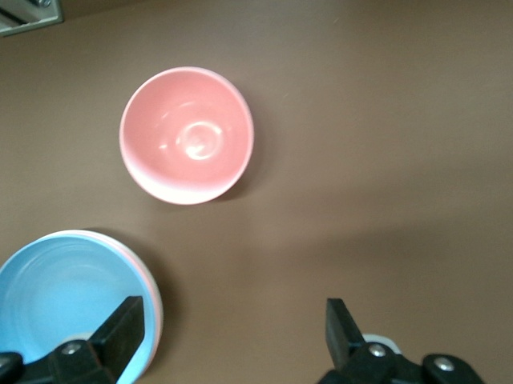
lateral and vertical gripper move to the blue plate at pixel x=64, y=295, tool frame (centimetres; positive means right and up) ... -22.7, -9.2
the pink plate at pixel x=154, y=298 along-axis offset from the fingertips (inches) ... 7.1
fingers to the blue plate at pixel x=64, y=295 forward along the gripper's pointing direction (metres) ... 0.209
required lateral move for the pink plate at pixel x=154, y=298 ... left
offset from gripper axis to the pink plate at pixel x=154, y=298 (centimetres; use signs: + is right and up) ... -10.6, -8.1
